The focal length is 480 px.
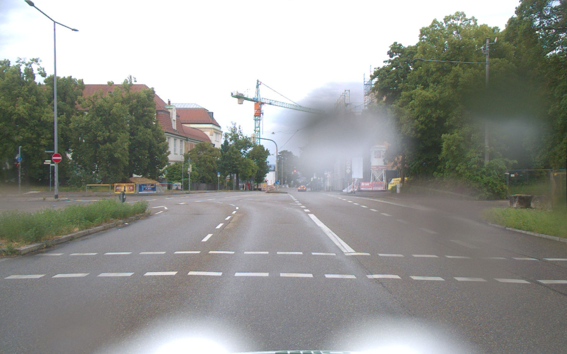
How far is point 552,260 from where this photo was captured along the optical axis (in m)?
9.60

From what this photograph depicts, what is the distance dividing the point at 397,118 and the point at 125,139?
91.6ft

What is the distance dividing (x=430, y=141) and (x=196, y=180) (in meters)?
40.3

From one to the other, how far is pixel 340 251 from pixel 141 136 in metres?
50.8

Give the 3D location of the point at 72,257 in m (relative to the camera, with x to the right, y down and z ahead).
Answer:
(-4.22, 1.55, 9.33)

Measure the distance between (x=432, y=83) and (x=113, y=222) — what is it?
3172 centimetres

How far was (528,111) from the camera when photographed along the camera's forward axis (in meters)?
19.7

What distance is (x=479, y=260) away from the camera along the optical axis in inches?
369

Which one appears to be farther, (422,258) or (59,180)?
(59,180)

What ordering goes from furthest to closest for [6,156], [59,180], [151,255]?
[59,180] → [6,156] → [151,255]

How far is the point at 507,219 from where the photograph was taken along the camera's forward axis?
16.6 m

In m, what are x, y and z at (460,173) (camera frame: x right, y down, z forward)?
(13.04, -0.01, 36.11)

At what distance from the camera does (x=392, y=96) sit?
49.3 meters

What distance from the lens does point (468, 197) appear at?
33.9 meters

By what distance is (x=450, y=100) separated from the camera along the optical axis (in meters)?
37.4

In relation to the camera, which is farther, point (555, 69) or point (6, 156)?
point (6, 156)

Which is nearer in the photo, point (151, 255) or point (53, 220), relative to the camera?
point (151, 255)

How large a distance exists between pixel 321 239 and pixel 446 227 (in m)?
5.90

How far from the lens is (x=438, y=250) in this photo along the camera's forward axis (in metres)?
10.6

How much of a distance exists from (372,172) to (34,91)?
4562 cm

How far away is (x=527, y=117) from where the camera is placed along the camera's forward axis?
65.2ft

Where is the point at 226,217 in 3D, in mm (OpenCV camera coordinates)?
(-2400, 1607, 18478)

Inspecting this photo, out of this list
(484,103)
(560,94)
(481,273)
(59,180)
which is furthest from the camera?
(59,180)
